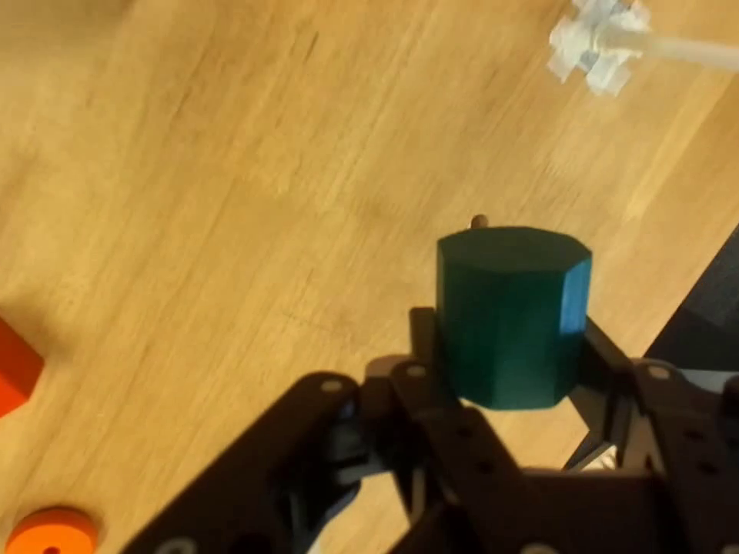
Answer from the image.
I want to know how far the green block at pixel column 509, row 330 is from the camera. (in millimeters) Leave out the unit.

130

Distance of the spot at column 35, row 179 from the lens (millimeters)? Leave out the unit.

217

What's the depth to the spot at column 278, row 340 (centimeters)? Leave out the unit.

27.0

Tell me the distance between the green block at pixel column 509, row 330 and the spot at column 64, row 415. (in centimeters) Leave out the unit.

21.6

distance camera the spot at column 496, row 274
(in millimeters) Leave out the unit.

127

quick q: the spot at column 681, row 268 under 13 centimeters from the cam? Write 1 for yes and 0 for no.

0

